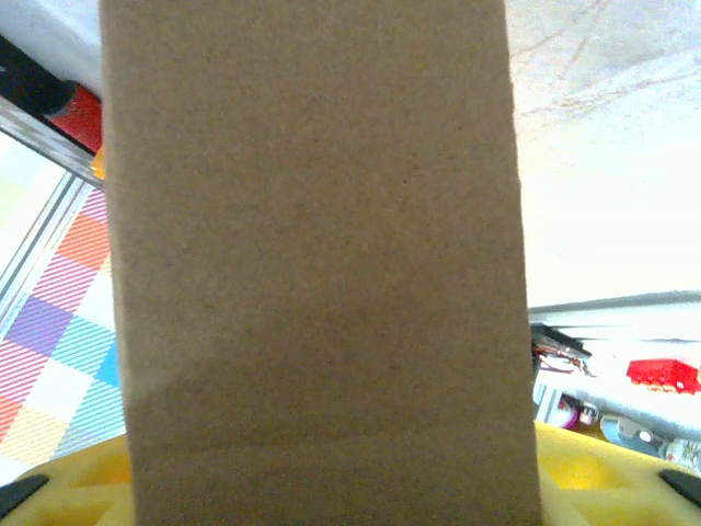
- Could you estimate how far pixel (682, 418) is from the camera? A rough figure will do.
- Roughly 61 cm.
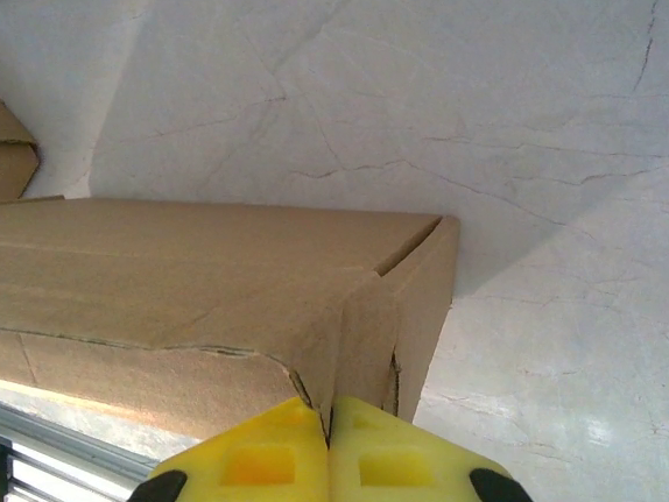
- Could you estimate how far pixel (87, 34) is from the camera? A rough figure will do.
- Roughly 32 cm.
